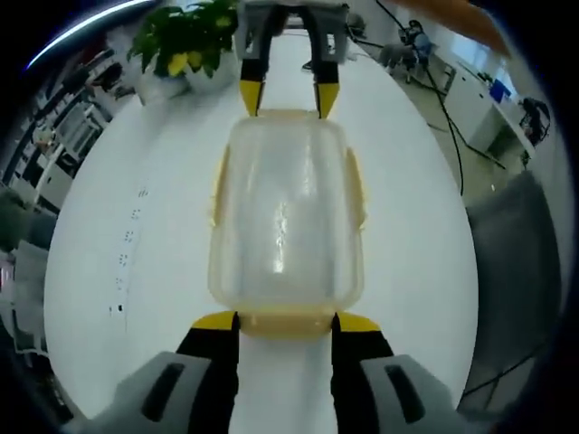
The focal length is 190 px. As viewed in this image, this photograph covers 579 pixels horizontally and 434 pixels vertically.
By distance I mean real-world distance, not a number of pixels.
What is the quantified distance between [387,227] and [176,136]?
0.46 meters

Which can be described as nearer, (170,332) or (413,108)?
(170,332)

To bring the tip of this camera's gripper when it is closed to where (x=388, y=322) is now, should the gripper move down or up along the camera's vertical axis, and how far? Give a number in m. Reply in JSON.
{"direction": "down", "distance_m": 0.070}

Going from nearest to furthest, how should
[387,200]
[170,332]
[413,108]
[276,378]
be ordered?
[276,378] → [170,332] → [387,200] → [413,108]

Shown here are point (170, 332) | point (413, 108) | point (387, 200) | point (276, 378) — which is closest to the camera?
point (276, 378)

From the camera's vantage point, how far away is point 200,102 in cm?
40.4

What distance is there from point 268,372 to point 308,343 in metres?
0.06

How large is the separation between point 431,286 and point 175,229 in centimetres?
38.2

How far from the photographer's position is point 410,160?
282 millimetres

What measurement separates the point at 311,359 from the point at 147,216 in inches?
13.13

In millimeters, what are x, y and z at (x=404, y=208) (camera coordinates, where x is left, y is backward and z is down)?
(-175, -245, -23)

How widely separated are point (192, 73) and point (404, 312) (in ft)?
2.23

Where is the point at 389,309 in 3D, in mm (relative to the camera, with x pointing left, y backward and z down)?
(-125, -193, 105)

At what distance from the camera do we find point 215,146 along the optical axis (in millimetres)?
317

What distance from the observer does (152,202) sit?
27.8 centimetres

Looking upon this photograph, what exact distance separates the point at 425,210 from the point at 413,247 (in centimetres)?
7.1

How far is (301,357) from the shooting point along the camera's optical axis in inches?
7.06

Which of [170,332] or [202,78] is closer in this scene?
[170,332]

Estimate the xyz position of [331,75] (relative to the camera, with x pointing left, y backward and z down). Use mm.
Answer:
(-42, -136, -140)

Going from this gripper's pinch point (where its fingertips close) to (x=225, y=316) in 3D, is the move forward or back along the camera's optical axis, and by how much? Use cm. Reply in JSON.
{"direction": "back", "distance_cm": 2.8}

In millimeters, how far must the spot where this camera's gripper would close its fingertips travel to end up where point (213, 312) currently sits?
134

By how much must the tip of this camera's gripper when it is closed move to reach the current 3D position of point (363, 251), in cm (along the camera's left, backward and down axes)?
(-9.8, -10.1, -1.5)

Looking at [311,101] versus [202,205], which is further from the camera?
[311,101]

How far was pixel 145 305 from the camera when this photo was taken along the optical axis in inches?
8.19

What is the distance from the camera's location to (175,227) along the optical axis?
0.838ft

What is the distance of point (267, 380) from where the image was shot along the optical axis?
6.63 inches

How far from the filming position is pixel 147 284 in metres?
0.22
